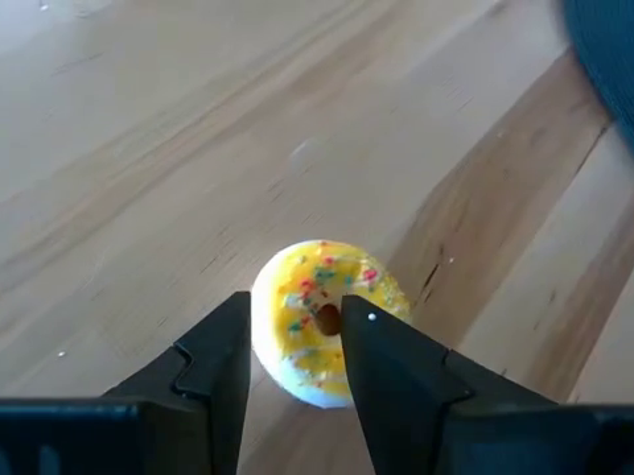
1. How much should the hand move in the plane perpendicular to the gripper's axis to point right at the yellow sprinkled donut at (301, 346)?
Left 0.001 m, then down 0.009 m
